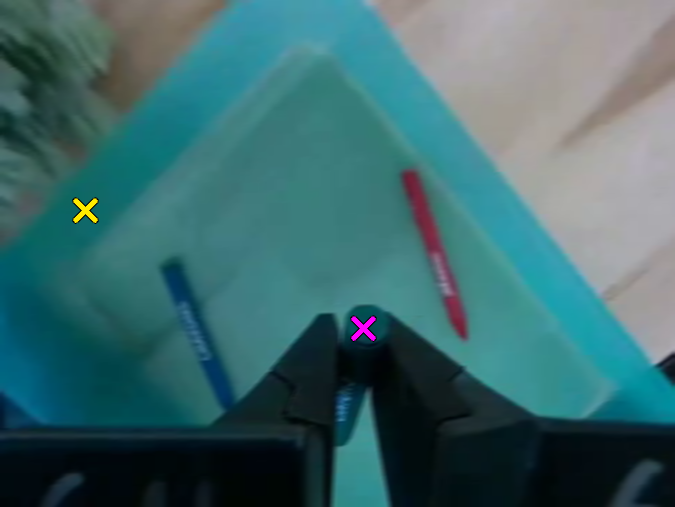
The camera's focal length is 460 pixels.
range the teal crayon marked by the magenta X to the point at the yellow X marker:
17.9 cm.
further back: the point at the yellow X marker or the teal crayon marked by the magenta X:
The point at the yellow X marker.
